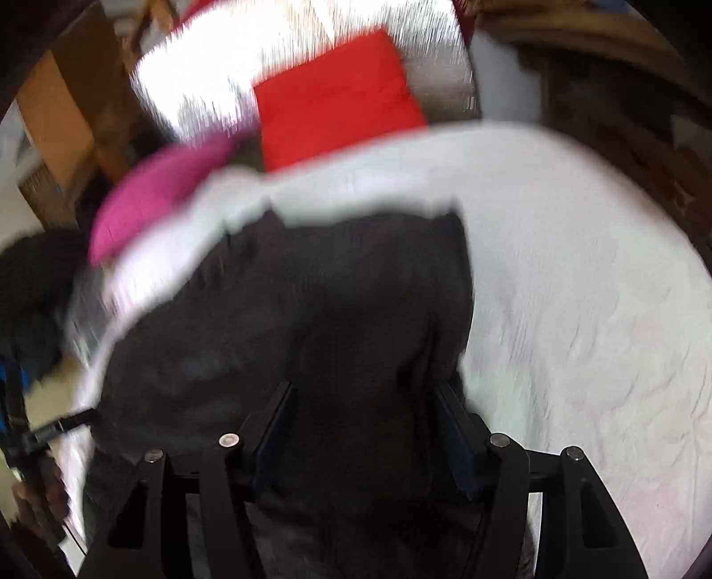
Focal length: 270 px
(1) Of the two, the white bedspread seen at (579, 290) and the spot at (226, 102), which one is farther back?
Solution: Checking the white bedspread seen at (579, 290) against the spot at (226, 102), the farther from the camera turns out to be the spot at (226, 102).
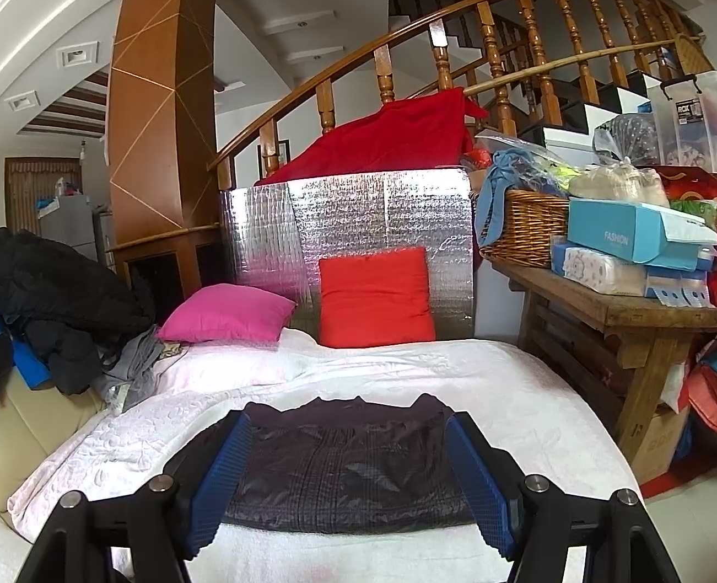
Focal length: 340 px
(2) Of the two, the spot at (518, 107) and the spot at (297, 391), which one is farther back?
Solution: Checking the spot at (518, 107) against the spot at (297, 391), the farther from the camera turns out to be the spot at (518, 107).
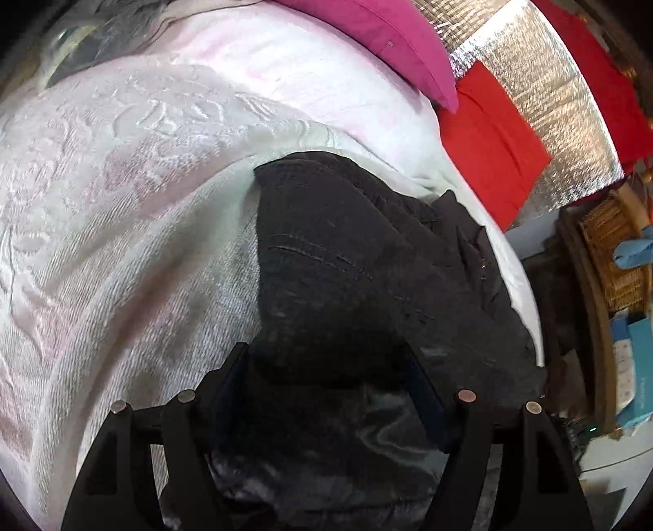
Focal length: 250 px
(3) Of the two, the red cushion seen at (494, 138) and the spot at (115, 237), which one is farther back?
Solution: Checking the red cushion seen at (494, 138) against the spot at (115, 237), the farther from the camera turns out to be the red cushion seen at (494, 138).
